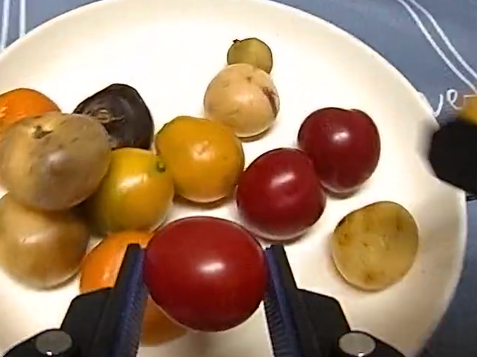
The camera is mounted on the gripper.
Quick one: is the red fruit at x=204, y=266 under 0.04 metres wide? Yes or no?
yes
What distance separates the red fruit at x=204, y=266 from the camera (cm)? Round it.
10 centimetres, roughly.
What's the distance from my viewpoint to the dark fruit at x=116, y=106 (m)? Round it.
The dark fruit at x=116, y=106 sits about 0.22 metres away.
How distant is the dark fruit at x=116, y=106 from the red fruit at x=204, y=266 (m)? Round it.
roughly 0.14 metres
